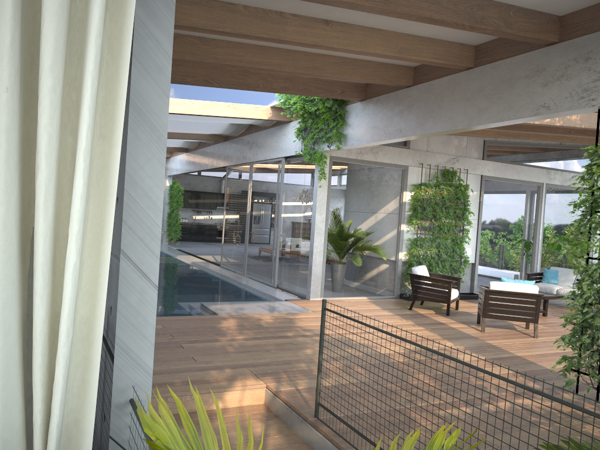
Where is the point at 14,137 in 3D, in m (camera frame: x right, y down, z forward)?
(-0.83, -0.26, 1.52)

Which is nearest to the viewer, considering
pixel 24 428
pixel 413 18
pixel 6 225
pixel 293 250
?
pixel 6 225

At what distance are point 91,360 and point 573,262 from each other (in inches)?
181

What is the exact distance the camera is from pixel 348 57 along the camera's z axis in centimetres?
667

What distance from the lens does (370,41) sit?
5.48 meters

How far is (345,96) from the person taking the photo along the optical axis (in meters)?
8.04

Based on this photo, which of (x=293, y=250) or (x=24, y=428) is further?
(x=293, y=250)

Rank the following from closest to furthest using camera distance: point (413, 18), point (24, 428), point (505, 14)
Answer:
point (24, 428) < point (413, 18) < point (505, 14)

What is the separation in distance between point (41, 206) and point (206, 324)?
5.53m

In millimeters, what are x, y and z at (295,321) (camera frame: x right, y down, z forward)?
(-63, 1392, 7461)

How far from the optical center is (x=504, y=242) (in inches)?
460

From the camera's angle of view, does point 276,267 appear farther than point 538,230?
No

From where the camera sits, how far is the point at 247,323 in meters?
7.17

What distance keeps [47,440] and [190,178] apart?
22588 millimetres

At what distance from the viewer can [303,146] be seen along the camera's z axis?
32.1 feet

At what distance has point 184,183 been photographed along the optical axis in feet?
77.4

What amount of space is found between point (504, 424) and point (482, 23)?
3436mm

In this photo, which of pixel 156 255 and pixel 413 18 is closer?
pixel 156 255

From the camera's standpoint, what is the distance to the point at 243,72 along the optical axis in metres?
7.28

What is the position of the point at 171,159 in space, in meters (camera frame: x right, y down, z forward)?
(-4.98, -2.53, 20.11)

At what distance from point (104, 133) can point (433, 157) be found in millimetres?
9539

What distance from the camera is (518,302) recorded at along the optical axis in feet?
24.6

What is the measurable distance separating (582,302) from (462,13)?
9.27 ft
